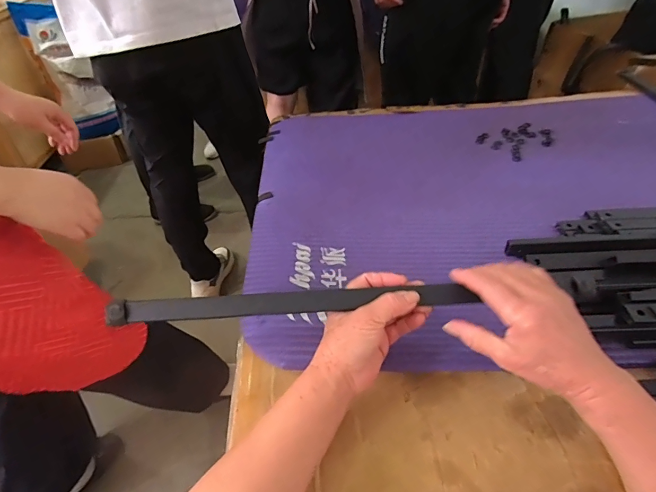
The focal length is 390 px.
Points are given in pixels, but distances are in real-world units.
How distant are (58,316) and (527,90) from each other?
1790 mm

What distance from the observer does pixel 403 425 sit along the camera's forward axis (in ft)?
1.149

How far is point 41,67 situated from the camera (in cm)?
203.9

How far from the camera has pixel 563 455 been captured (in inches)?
13.18

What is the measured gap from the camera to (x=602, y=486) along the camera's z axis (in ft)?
1.054

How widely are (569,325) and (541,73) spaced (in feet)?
5.085

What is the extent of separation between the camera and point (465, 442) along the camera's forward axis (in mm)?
340

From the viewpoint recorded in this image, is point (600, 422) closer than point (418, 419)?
Yes

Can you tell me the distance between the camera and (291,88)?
150.2 centimetres

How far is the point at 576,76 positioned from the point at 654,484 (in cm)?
139.1

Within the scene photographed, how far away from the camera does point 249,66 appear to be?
0.859 metres

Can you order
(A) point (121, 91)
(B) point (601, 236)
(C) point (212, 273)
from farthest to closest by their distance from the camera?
(C) point (212, 273)
(A) point (121, 91)
(B) point (601, 236)

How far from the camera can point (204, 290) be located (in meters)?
1.280

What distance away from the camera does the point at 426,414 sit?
1.173 ft

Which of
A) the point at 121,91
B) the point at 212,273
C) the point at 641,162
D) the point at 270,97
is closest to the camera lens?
the point at 641,162

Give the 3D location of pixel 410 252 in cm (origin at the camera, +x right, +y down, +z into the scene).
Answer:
(10.9, 0.8, 52.8)

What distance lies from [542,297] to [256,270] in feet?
1.013

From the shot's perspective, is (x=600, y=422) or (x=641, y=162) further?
(x=641, y=162)

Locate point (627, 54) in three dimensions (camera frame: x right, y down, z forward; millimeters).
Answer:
(845, -545, 1155)

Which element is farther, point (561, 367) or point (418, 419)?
point (418, 419)

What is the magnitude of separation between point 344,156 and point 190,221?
24.60 inches

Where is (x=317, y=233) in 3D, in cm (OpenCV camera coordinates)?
(-1.7, -1.7, 54.1)

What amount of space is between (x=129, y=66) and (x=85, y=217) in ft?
1.452
